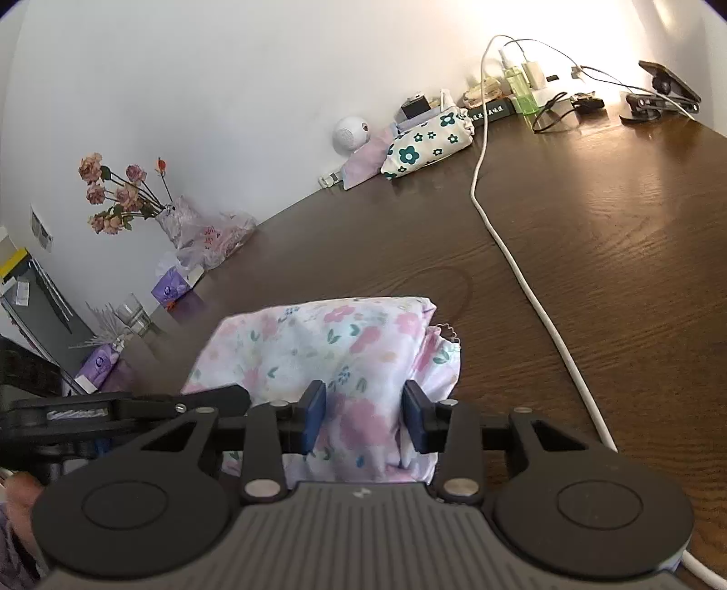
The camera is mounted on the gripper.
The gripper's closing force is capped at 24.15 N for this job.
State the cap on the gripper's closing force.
24.15 N
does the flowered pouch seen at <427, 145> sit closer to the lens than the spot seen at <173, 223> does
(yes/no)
Yes
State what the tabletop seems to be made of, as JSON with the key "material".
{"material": "wood"}
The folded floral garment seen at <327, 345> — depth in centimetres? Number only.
15.1
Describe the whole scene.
A black gripper is positioned by a pale floral fabric item on a dark tabletop, with a white cable running along the right side. Flowers in clear wrapping, another floral fabric item and assorted small objects sit along the far edge by a white wall. Another piece of dark equipment is partly visible at the left.
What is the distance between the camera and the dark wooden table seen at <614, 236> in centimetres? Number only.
18.4
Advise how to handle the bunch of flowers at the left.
Gently, by the wrapped base, avoiding the blooms.
